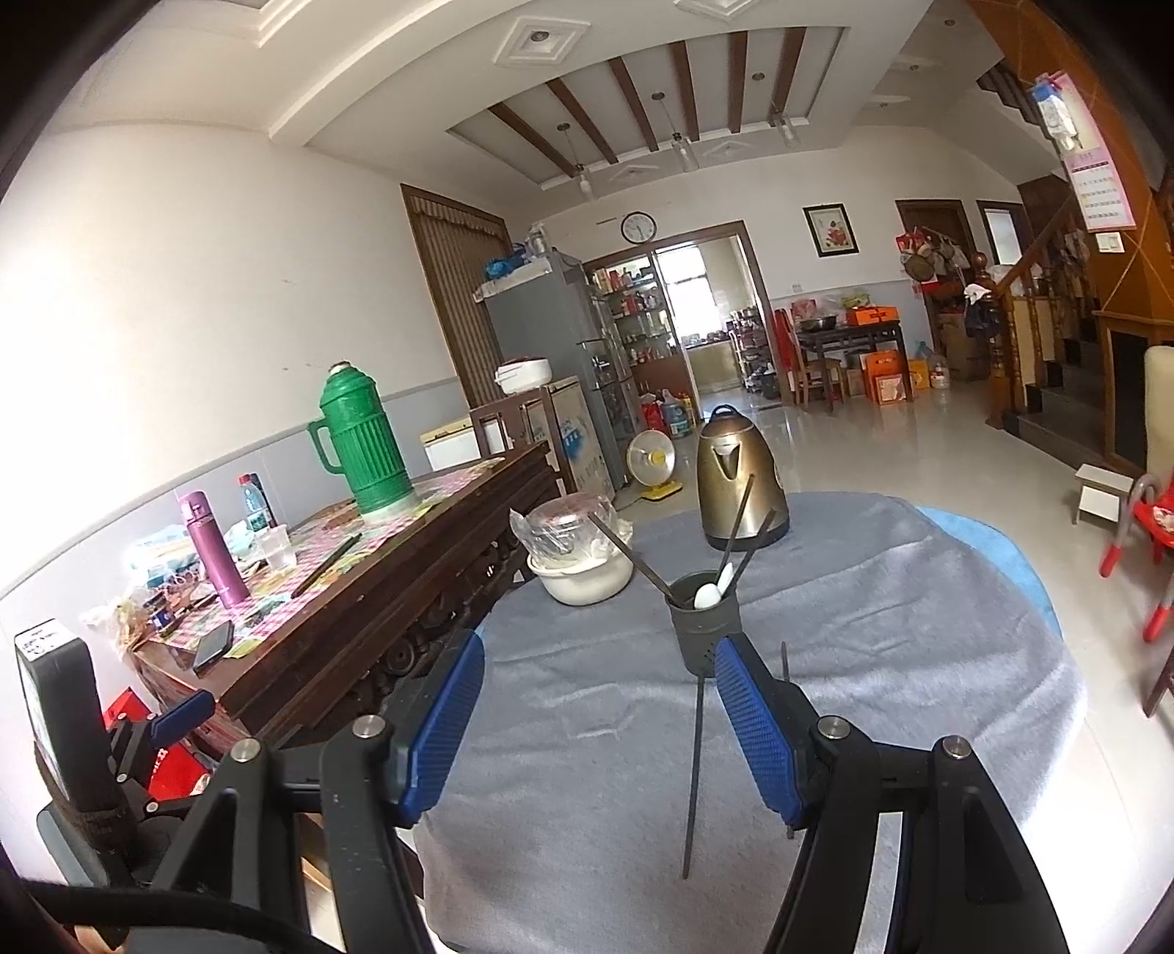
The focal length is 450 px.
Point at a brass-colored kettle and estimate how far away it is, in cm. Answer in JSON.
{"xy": [731, 452], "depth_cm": 66.0}
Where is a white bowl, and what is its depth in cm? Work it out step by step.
Pixel: (596, 581)
Endpoints: (542, 581), (630, 577)
Size in the image = √((630 - 542)² + (581 - 577)²) = 88 px
True size ≈ 13.8 cm
Depth = focal length × true size / size in the image = 450 × 13.8 / 88 = 70.6 cm
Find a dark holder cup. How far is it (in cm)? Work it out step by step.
Pixel: (698, 627)
Endpoints: (675, 633), (739, 614)
Size in the image = √((739 - 675)² + (633 - 614)²) = 67 px
True size ≈ 7.1 cm
Depth = focal length × true size / size in the image = 450 × 7.1 / 67 = 47.7 cm
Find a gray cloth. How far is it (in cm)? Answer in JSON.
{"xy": [552, 839], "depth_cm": 32.4}
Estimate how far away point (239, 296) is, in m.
1.140
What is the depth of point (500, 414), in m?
1.789
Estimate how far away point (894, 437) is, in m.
2.523
